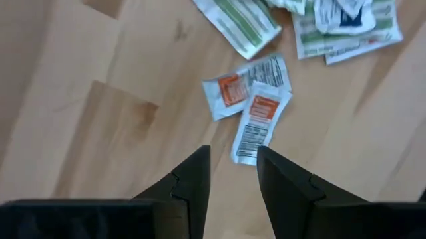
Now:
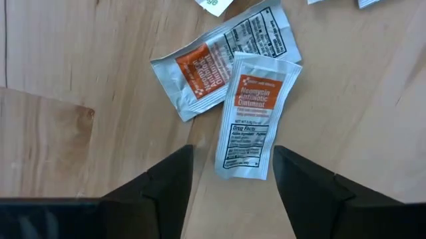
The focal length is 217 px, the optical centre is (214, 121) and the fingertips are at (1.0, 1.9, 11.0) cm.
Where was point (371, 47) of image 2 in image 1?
[333, 87]
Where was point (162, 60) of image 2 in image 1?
[209, 80]
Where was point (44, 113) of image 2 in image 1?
[127, 104]
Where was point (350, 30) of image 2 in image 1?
[321, 75]
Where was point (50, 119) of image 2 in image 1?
[130, 108]
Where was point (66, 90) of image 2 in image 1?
[143, 91]
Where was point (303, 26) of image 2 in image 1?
[294, 70]
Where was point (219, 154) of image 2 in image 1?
[235, 145]
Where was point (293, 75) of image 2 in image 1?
[286, 99]
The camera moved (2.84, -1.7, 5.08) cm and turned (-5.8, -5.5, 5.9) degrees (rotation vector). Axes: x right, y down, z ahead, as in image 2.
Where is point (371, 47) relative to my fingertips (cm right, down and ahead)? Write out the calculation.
Same point in image 1: (333, 87)
Lens distortion: small
Without the rotation = (333, 87) rotated by (5.8, 5.5, -5.9) degrees = (359, 47)
Shift in x = 359 - 371 = -12 px
Pixels from centre = 359 - 214 = 145 px
Depth = (focal length * move right - pixels from centre * move ahead) / shift = (217 * 2.84 - 145 * 5.08) / (-12) = (616.28 - 736.6) / (-12) = -120.32 / (-12) = 10.0 cm
Right of the camera = (x - centre x) * depth / focal length = (371 - 214) * 10.0 / 217 = 7.2 cm
Down from the camera = (y - centre y) * depth / focal length = (47 - 121) * 10.0 / 217 = -3.4 cm
Offset = (right, down, depth) - fingertips = (7.2, -3.4, 10.0) - (1.0, 1.9, 11.0) = (6.2, -5.3, -1.0) cm
Between the fingers? no
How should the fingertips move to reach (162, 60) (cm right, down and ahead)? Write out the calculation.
Same point in image 1: (209, 80)
Lens distortion: small
Without the rotation = (209, 80) rotated by (5.8, 5.5, -5.9) degrees = (225, 56)
Shift in x = 225 - 162 = 63 px
Pixels from centre = 225 - 214 = 11 px
Depth = (focal length * move right - pixels from centre * move ahead) / shift = (217 * 2.84 - 11 * 5.08) / 63 = (616.28 - 55.88) / 63 = 560.4 / 63 = 8.9 cm
Right of the camera = (x - centre x) * depth / focal length = (162 - 214) * 8.9 / 217 = -2.1 cm
Down from the camera = (y - centre y) * depth / focal length = (60 - 121) * 8.9 / 217 = -2.5 cm
Offset = (right, down, depth) - fingertips = (-2.1, -2.5, 8.9) - (1.0, 1.9, 11.0) = (-3.1, -4.4, -2.1) cm
Between the fingers? no
